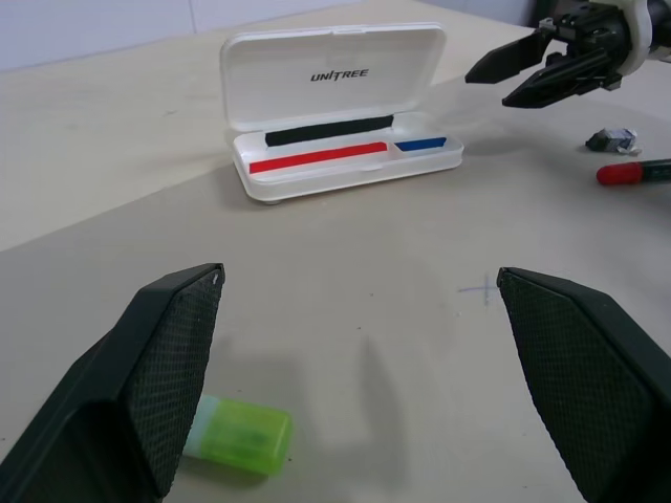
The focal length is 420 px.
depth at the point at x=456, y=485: 170 mm
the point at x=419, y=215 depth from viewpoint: 312 mm
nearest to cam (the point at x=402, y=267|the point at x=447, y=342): the point at x=447, y=342
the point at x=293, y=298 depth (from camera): 247 mm
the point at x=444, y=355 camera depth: 215 mm
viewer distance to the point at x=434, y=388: 203 mm
